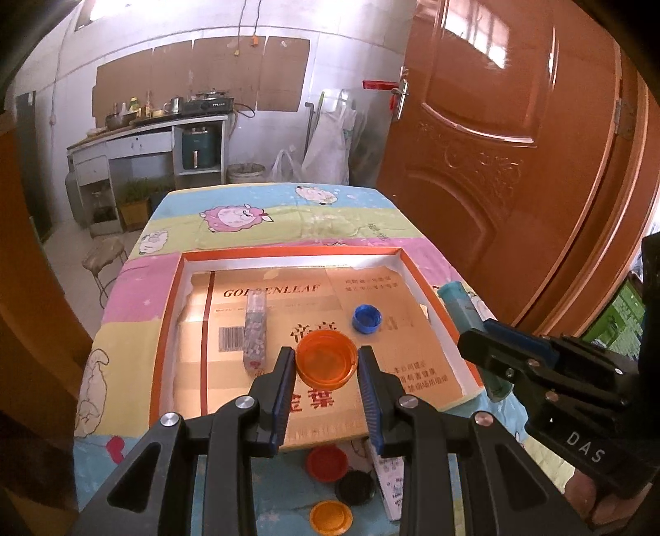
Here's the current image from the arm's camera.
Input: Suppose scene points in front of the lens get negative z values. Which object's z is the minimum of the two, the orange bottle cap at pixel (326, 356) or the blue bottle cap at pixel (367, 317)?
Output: the blue bottle cap
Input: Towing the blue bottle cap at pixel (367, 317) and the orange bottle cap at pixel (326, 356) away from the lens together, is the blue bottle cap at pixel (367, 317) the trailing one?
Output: no
